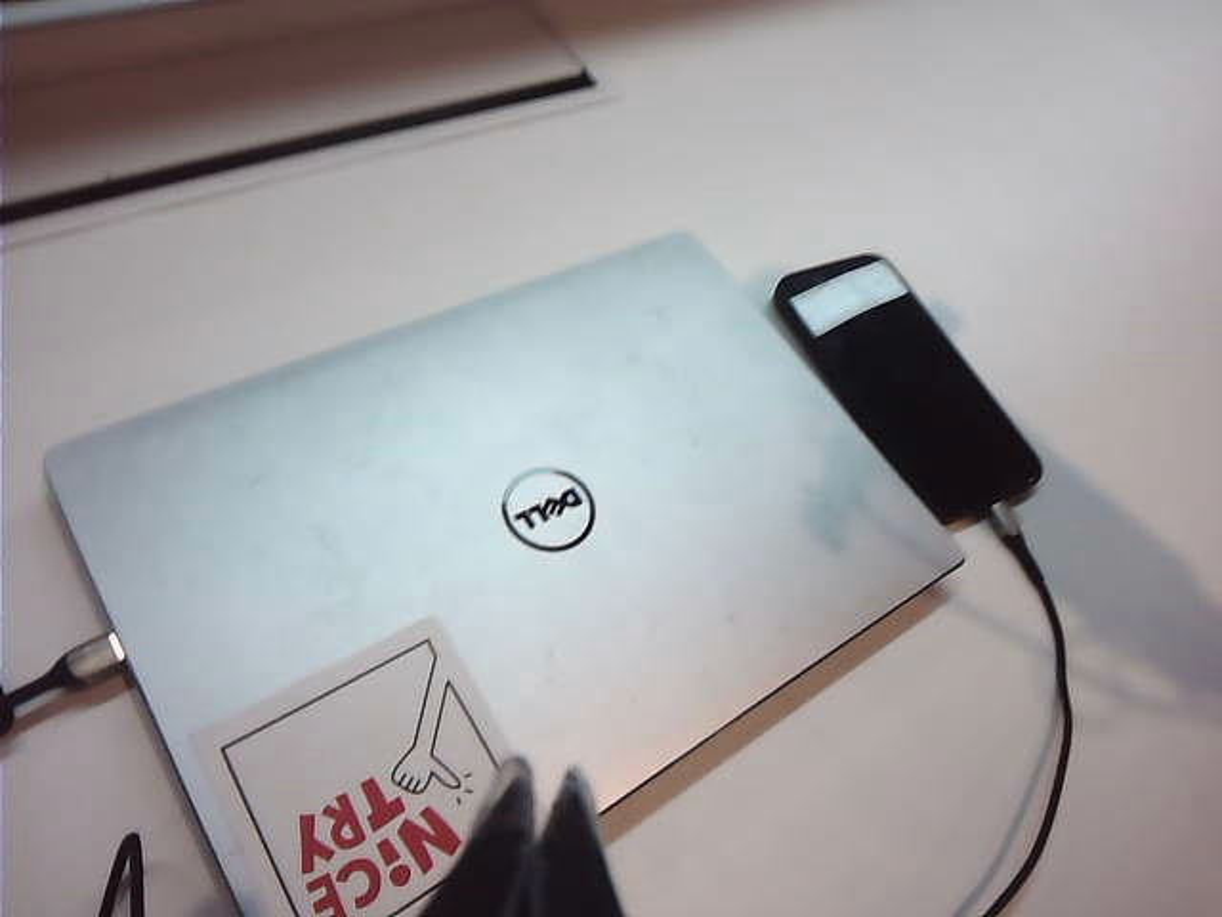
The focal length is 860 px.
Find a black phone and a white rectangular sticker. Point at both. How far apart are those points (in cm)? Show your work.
Black phone: at (881, 352), depth ≈ 46.7 cm
White rectangular sticker: at (350, 778), depth ≈ 29.7 cm
Difference across the image ≈ 28.5 cm
Depth difference = 46.7 − 29.7 = 17.0 cm
Straight-line distance = √(difference across the image² + depth difference²) = √(28.5² + 17.0²) = 33.2 cm
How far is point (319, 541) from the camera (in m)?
0.34
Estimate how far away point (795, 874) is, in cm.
33.1
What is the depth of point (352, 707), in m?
0.31
